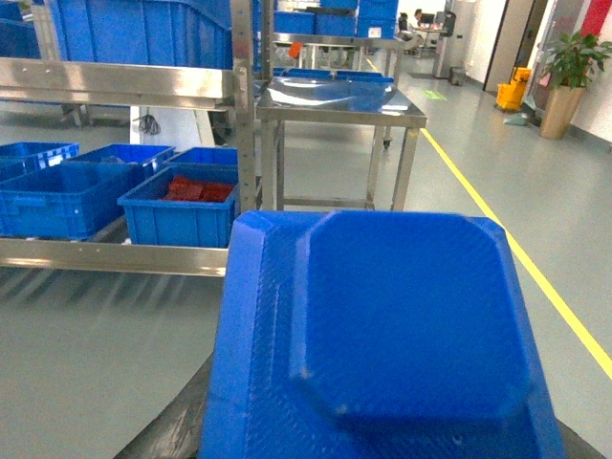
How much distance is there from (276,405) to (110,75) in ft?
3.76

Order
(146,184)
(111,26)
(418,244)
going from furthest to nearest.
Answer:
(146,184) → (111,26) → (418,244)

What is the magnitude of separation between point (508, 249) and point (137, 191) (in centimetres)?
144.1

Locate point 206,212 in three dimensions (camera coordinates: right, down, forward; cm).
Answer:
(-35.3, -8.7, 125.8)

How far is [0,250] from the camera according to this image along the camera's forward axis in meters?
1.27

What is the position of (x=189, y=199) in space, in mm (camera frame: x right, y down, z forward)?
(-492, -158, 1524)

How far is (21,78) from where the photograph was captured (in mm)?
987

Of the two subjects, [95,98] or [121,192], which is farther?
[121,192]

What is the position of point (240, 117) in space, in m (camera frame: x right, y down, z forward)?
(-0.226, -0.373, 1.176)

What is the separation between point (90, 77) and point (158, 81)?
0.565 ft

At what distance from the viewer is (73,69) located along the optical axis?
3.199ft

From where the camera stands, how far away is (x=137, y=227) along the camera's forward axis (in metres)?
1.28

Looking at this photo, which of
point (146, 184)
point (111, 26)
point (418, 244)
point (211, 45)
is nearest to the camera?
point (418, 244)

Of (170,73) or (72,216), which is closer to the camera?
(170,73)

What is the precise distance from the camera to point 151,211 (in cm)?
125.5

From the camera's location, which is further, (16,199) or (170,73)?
(16,199)

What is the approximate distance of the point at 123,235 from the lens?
1391 millimetres

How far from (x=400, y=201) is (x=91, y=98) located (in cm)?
100.4

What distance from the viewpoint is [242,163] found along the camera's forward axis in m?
1.25

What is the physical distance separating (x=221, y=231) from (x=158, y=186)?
1.393 feet

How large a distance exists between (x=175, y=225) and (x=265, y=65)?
87.3cm

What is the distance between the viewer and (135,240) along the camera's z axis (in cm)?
129.6

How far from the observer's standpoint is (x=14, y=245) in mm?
1266
